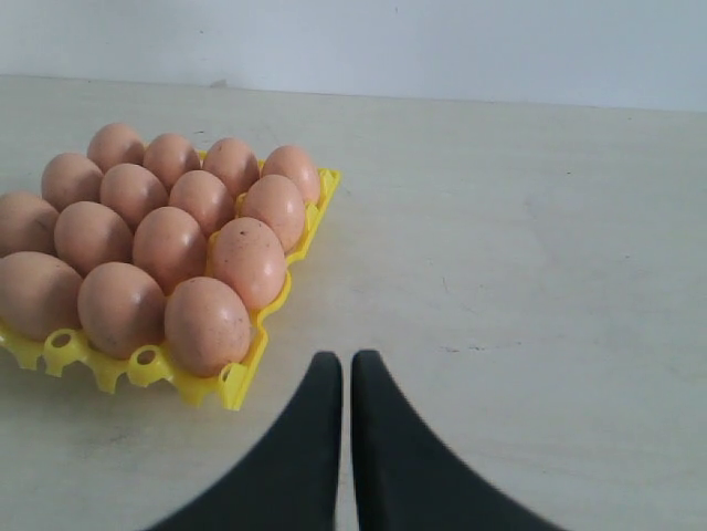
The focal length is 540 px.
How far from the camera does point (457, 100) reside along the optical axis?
26.12 inches

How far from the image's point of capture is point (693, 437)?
0.304 m

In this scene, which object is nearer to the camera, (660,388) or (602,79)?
(660,388)

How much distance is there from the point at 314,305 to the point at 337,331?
29 mm

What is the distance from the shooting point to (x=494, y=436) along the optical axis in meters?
0.302

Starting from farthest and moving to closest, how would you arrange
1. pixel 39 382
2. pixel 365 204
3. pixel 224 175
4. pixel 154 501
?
1. pixel 365 204
2. pixel 224 175
3. pixel 39 382
4. pixel 154 501

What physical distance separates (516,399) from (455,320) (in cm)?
6.9

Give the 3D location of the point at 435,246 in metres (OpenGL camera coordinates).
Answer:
(0.067, -0.003, -0.435)

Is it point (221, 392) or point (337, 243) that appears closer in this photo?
point (221, 392)

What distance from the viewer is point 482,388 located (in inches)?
12.89

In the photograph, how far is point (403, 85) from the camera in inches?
25.90

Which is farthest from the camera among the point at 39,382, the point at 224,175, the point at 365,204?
the point at 365,204

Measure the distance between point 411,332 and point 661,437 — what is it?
15.1cm

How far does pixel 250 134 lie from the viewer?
58.1 centimetres

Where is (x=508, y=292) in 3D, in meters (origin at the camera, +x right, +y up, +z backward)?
(0.114, -0.036, -0.394)

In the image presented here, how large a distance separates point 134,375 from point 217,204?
4.94 inches

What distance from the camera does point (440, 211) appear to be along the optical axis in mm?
473

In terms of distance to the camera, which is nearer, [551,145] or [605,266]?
[605,266]

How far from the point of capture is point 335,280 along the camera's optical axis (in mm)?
400

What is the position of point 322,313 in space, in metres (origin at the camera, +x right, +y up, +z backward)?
(-0.020, -0.049, -0.374)

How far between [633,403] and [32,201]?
1.272ft

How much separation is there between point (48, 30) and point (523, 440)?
0.681 meters

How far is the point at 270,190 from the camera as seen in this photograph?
13.96 inches
